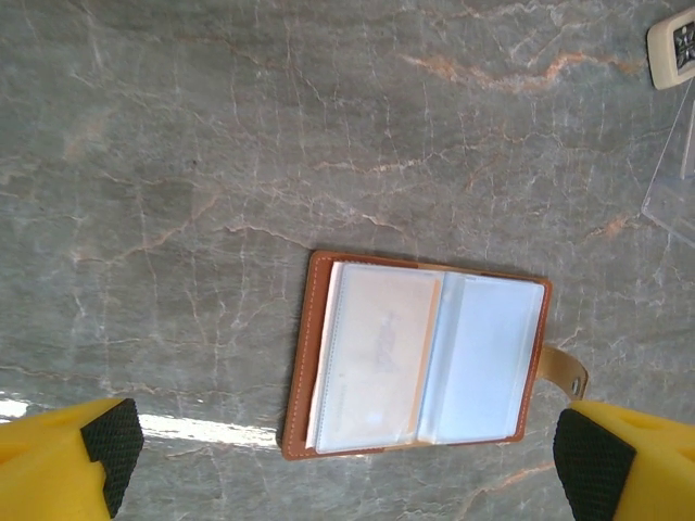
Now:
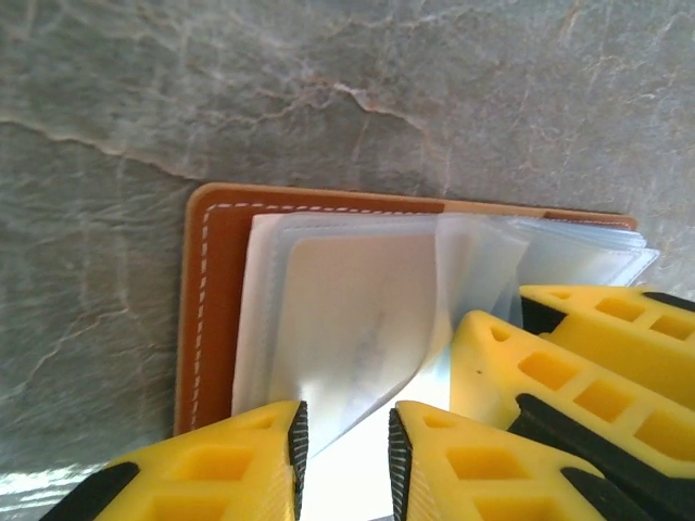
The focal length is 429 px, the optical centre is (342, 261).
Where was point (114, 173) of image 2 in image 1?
[286, 246]
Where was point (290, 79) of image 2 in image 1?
[346, 214]
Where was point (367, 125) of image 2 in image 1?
[376, 230]
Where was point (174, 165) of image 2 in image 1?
[305, 243]
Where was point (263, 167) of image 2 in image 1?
[335, 245]
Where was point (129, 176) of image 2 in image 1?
[291, 247]
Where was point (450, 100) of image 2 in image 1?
[413, 219]
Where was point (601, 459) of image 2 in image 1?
moved
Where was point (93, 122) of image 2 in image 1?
[283, 229]
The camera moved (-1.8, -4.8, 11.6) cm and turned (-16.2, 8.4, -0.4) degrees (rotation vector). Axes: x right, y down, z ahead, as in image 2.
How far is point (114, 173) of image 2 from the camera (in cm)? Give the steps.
Same point in image 1: (286, 246)
Lens distortion: small
Corrected for the turn = (286, 246) rotated by (16.2, -8.4, 0.4) degrees = (216, 116)
Disparity in x = 216 - 114 = 102 px
Pixels from centre = 216 - 342 = -126 px
Depth = (focal length × move right - pixels from centre × move ahead) / disparity = (429 × (-1.8) - (-126) × 11.6) / 102 = (-772.2 - (-1461.6)) / 102 = 689.4 / 102 = 6.8 cm
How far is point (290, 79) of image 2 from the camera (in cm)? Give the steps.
Same point in image 1: (346, 214)
Lens distortion: small
Corrected for the turn = (346, 214) rotated by (16.2, -8.4, 0.4) degrees = (281, 82)
Disparity in x = 281 - 290 = -9 px, too small to triangulate
Depth by eye ≈ 7.4 cm
